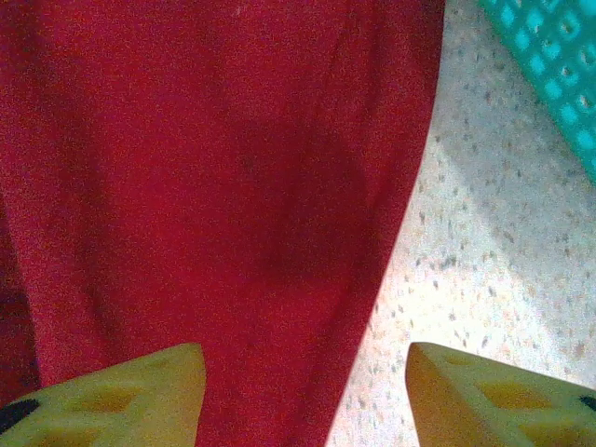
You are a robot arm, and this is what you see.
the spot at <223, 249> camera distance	14.6 cm
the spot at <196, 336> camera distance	14.6 cm
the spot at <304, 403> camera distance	14.4 cm
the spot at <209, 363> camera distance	14.5 cm
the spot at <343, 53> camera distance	15.2 cm
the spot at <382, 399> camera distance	14.5 cm
